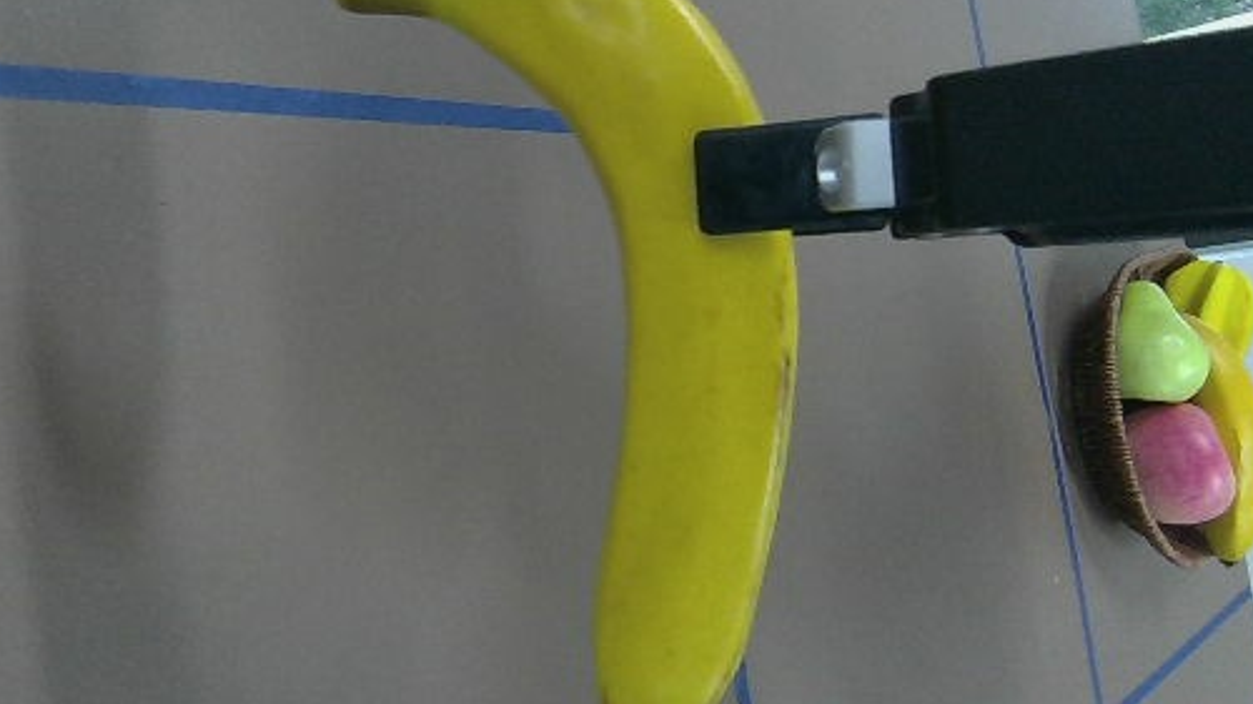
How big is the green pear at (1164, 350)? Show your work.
Physical span ≈ 8.0 cm
Endpoints: (1164, 291), (1164, 402)
Span in pixels = 402 − 291 = 111 px
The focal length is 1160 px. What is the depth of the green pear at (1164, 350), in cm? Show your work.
Depth = focal length × physical span / span in pixels = 1160 × 8.0 / 111 = 83.6 cm
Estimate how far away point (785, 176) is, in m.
0.233
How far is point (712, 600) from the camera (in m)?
0.256
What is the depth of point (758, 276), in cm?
25.2
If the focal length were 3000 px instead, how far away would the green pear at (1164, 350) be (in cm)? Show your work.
Depth = focal length × physical span / span in pixels = 3000 × 8.0 / 111 = 216.2 cm
